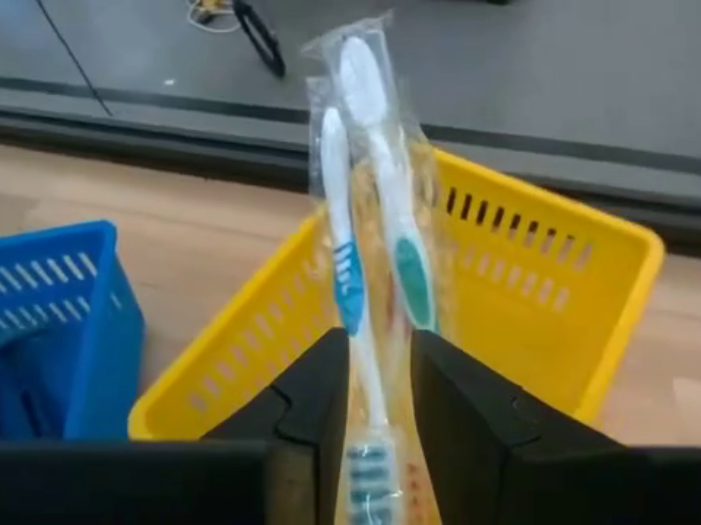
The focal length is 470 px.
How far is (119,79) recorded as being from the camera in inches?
73.51

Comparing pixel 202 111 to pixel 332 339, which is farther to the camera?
pixel 202 111

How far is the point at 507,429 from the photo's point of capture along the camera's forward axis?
6.3 cm

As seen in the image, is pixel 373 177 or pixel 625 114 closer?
pixel 373 177

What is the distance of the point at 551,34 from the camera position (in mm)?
1790

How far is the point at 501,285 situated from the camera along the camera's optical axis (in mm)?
209

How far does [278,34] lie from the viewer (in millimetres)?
1920

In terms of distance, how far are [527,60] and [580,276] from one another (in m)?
1.778

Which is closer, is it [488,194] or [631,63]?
[488,194]

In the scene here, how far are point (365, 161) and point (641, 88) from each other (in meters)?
1.811

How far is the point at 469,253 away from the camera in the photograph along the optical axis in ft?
0.694

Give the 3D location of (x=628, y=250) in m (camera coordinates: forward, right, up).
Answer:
(0.168, 0.098, 0.004)

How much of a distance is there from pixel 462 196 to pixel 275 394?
145 millimetres

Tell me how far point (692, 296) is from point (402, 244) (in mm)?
168

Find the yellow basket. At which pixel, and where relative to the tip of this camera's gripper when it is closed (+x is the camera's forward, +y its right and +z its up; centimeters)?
(565, 277), offset (8.1, 7.7, 1.3)

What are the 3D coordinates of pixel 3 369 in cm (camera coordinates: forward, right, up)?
(21.3, -15.9, -4.9)

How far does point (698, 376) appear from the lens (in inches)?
7.43

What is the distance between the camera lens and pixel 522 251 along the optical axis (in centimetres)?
19.6
